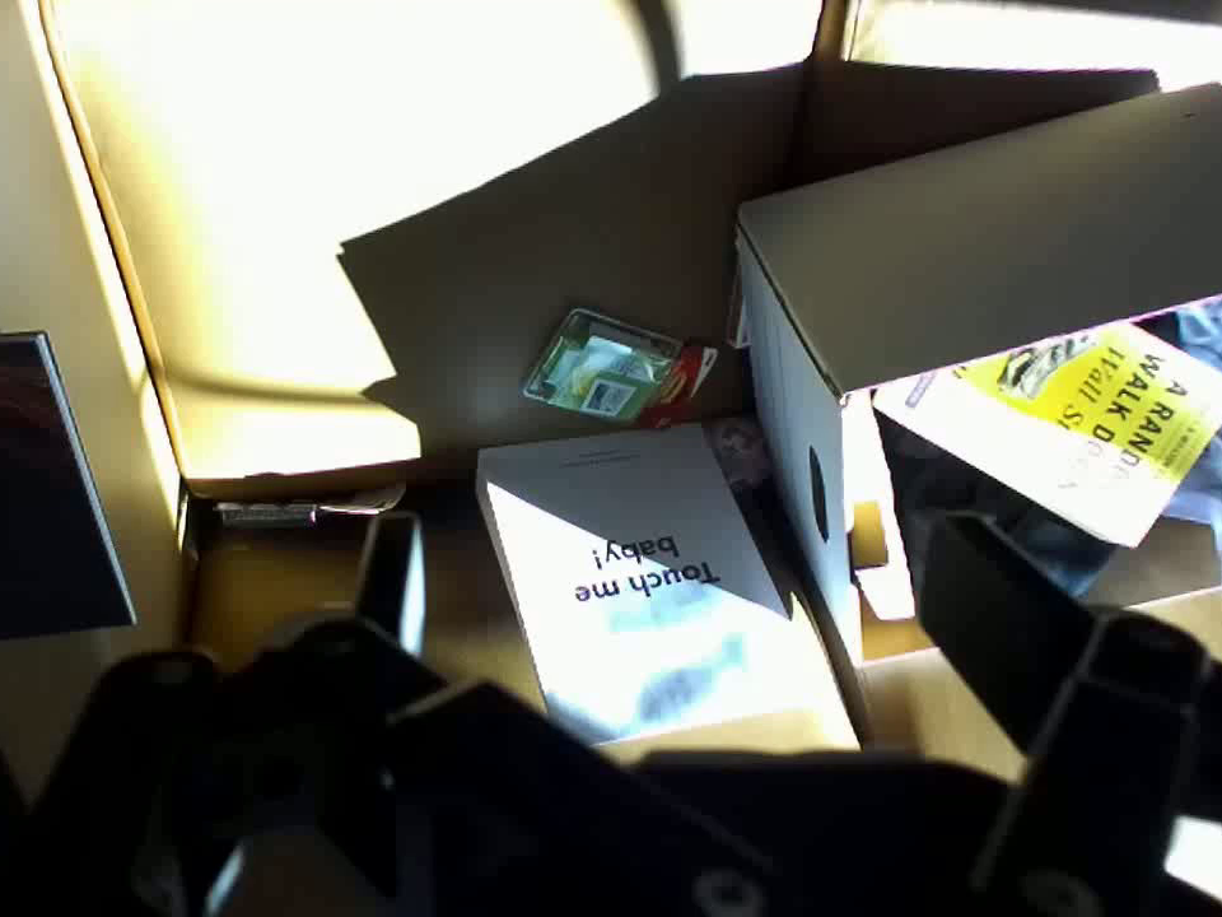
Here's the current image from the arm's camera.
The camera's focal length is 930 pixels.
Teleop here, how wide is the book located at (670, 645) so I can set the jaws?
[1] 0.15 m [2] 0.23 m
[2] 0.23 m

